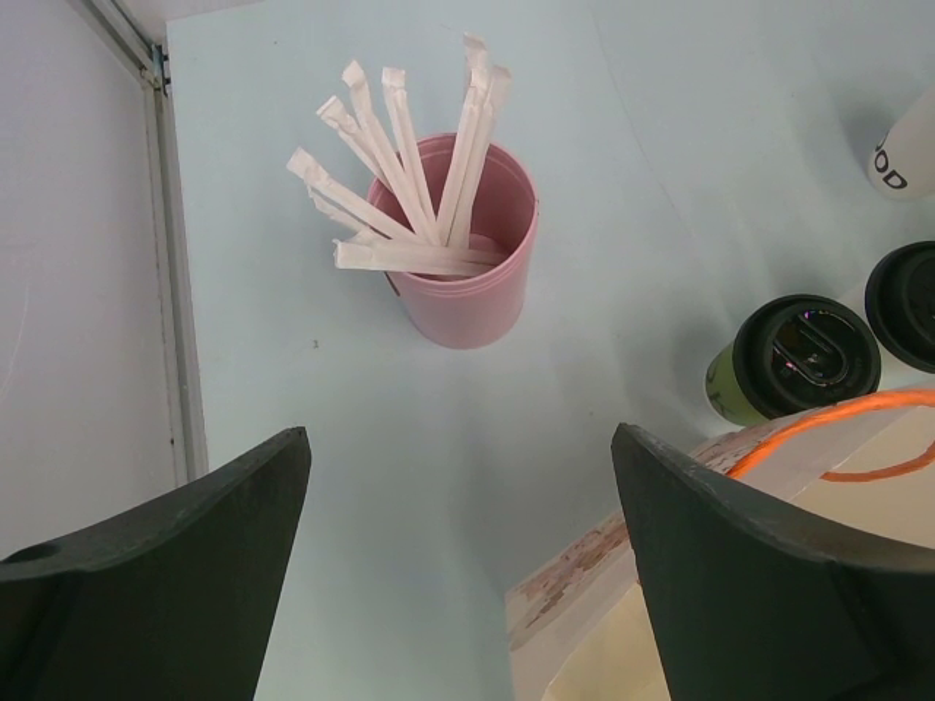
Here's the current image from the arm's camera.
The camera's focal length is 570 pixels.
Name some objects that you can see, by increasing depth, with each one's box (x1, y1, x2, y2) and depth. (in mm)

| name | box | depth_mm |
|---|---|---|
| paper-wrapped straw | [342, 61, 434, 242] | 314 |
| paper-wrapped straw | [286, 148, 427, 244] | 315 |
| paper-wrapped straw | [447, 66, 511, 248] | 320 |
| paper-wrapped straw | [317, 96, 390, 188] | 323 |
| paper-wrapped straw | [346, 228, 387, 245] | 323 |
| paper-wrapped straw | [310, 193, 387, 241] | 323 |
| paper-wrapped straw | [437, 69, 488, 245] | 334 |
| paper-wrapped straw | [335, 241, 494, 276] | 336 |
| paper-wrapped straw | [383, 67, 440, 245] | 340 |
| black lid | [733, 295, 881, 419] | 361 |
| black lid | [865, 241, 935, 372] | 366 |
| pink cup | [368, 134, 538, 349] | 405 |
| paper-wrapped straw | [354, 235, 508, 266] | 410 |
| white cup | [837, 276, 931, 391] | 455 |

